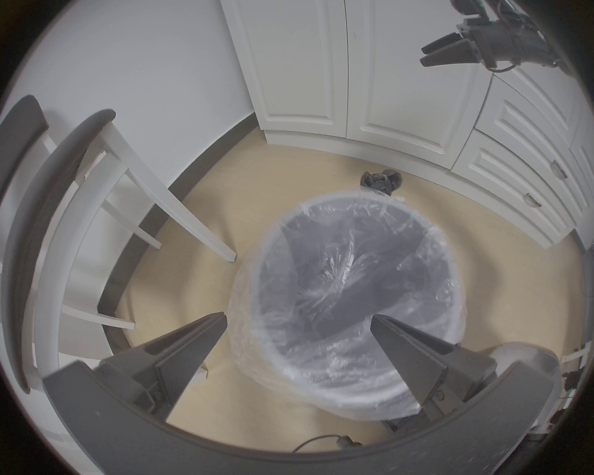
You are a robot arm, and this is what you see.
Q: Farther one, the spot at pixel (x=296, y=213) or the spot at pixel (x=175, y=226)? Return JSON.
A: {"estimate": "spot at pixel (x=175, y=226)"}
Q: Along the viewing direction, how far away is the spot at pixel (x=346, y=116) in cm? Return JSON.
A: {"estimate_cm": 45.2}
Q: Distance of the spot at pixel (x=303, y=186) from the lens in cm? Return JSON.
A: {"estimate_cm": 55.5}
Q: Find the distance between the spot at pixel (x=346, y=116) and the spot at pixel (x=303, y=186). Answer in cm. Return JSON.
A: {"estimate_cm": 29.1}
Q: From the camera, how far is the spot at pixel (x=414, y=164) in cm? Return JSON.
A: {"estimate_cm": 47.8}
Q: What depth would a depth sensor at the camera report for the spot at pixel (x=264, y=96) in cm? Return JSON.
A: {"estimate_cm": 49.9}
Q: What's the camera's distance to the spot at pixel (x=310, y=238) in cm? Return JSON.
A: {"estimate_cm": 21.6}
